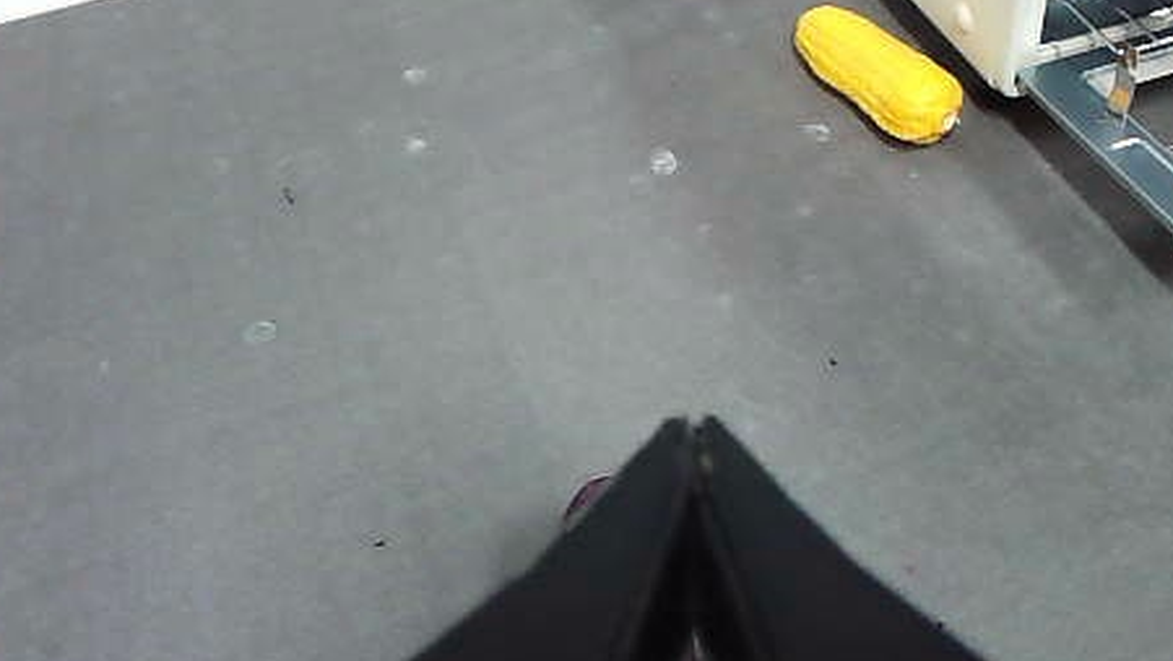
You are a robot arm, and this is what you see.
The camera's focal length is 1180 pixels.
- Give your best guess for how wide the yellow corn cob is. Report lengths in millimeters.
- About 42 mm.
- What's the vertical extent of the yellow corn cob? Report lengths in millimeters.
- Its top is 39 mm up.
